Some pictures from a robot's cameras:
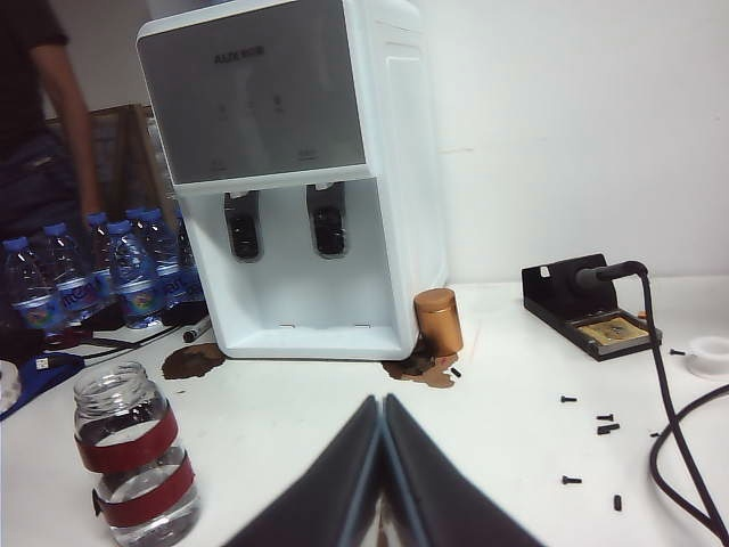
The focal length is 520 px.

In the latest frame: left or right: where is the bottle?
left
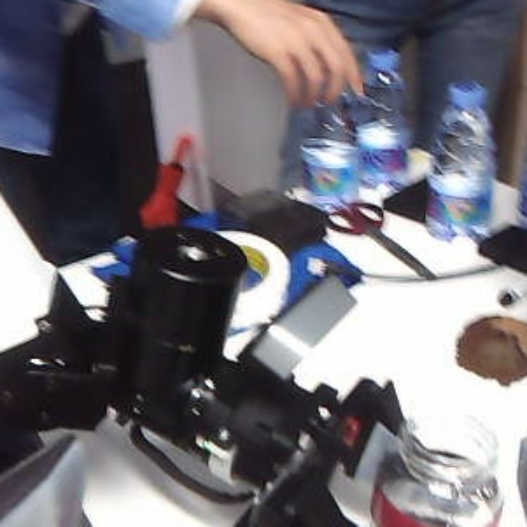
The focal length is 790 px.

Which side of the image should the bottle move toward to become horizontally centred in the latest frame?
left
